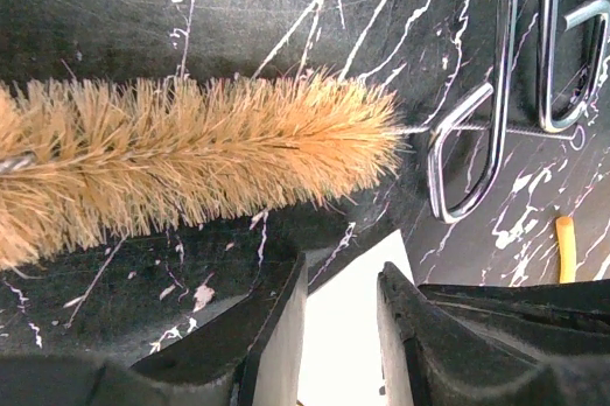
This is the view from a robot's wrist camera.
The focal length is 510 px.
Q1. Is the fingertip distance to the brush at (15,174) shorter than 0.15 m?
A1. yep

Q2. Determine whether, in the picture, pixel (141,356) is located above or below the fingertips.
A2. below

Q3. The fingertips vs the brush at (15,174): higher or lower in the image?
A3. lower

